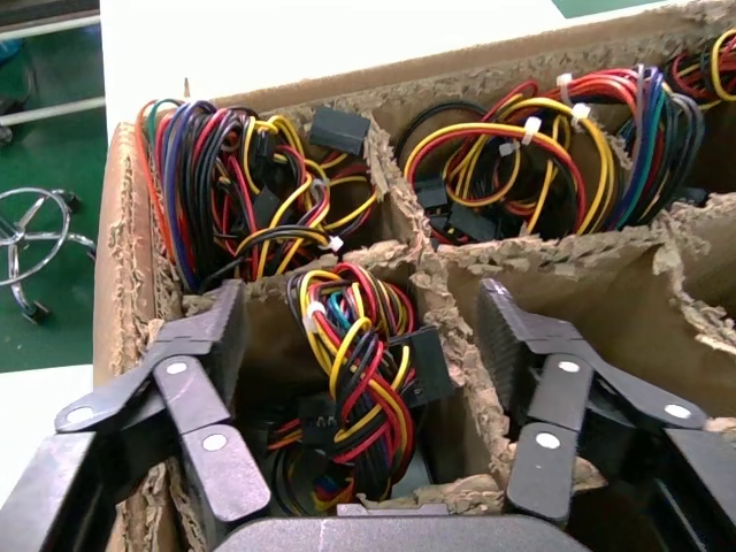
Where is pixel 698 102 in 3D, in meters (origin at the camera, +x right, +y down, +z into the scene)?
(0.148, -0.078, 0.238)

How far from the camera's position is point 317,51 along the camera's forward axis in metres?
0.627

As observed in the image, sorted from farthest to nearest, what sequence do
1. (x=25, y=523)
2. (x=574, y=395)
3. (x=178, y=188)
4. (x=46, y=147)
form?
(x=46, y=147) → (x=178, y=188) → (x=574, y=395) → (x=25, y=523)

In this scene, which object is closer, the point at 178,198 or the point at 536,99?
the point at 178,198

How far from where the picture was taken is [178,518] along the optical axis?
0.136 meters

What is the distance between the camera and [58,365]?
1.182m

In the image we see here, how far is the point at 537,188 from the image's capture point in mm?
226

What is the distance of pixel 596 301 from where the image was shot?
22.4cm

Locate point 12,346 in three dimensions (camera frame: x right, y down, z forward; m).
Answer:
(-0.913, 0.181, 1.206)

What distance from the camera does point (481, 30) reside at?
639 mm

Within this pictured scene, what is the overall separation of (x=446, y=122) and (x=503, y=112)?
25 millimetres

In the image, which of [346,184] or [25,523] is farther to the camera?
[346,184]

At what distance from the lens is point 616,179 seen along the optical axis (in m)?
0.189

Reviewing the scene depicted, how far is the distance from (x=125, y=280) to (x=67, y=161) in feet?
5.330

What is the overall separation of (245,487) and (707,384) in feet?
0.575

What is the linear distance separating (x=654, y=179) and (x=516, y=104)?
0.063 meters

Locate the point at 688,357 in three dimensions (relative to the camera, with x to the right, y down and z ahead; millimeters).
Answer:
(115, 29, 190)

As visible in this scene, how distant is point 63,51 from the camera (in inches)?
66.94

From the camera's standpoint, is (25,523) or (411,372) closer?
(25,523)

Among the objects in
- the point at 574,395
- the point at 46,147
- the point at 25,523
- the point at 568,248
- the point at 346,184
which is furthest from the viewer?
the point at 46,147

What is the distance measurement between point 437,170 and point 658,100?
89mm

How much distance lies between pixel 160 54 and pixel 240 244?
1.876 ft

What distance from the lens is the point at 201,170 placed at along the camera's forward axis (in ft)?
0.510
